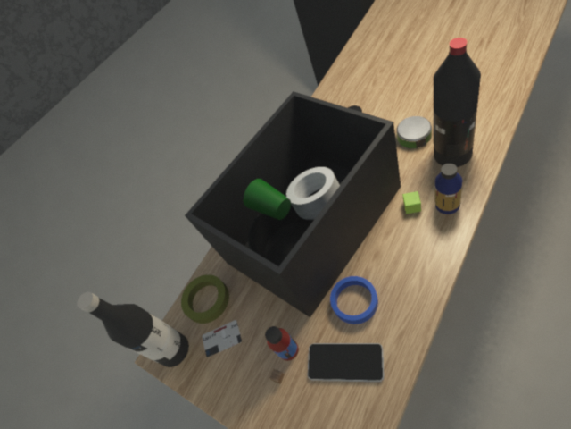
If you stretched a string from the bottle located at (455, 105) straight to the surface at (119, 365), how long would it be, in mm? 1535
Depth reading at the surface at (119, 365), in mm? 1675
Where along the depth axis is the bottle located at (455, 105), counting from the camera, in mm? 839
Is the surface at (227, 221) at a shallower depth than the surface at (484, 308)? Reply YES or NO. YES
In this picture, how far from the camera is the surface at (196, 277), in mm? 1038
